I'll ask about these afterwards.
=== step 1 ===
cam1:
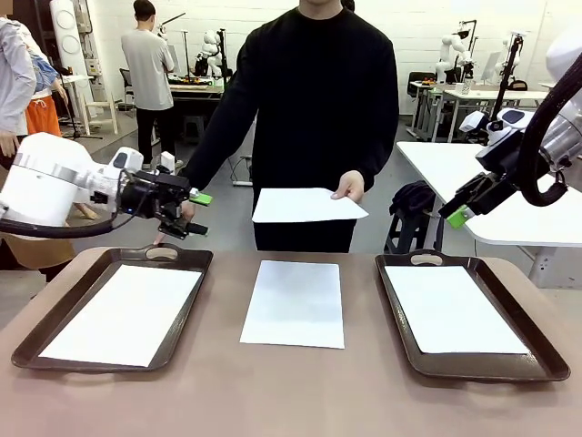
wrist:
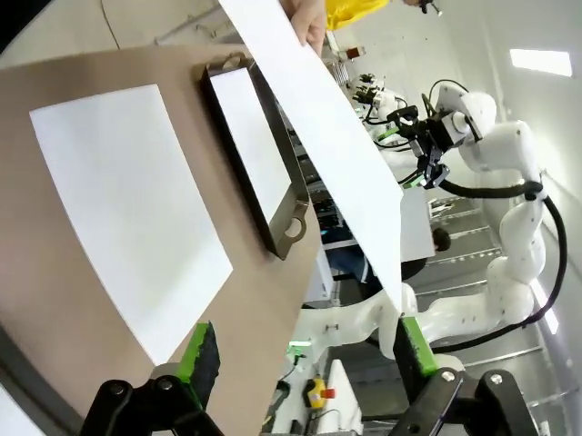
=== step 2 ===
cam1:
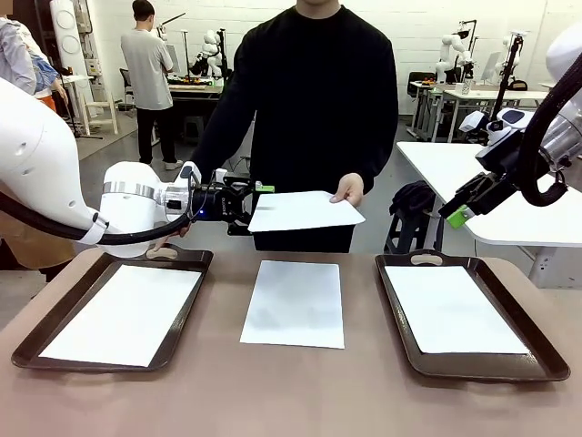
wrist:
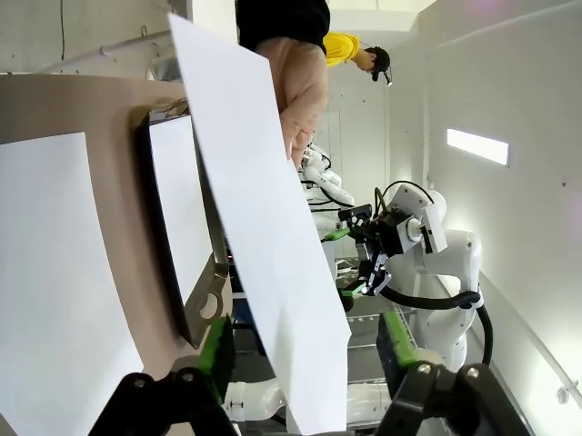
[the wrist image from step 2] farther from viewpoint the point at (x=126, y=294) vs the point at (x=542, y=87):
point at (x=542, y=87)
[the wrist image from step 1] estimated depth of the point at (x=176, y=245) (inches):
15
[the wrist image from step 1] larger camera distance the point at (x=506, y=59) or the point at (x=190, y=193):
point at (x=506, y=59)
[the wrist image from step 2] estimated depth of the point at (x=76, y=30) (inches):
48
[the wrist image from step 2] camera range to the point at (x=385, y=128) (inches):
195
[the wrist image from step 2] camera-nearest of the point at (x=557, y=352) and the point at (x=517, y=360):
point at (x=557, y=352)
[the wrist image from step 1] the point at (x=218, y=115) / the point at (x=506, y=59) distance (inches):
144
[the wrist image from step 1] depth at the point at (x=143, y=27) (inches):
63
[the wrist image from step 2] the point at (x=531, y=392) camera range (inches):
71
